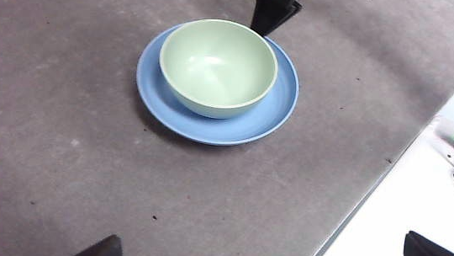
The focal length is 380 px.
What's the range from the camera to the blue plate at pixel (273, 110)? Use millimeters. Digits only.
517
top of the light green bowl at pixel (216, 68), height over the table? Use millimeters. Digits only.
70
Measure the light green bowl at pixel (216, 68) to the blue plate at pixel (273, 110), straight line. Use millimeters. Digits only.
104
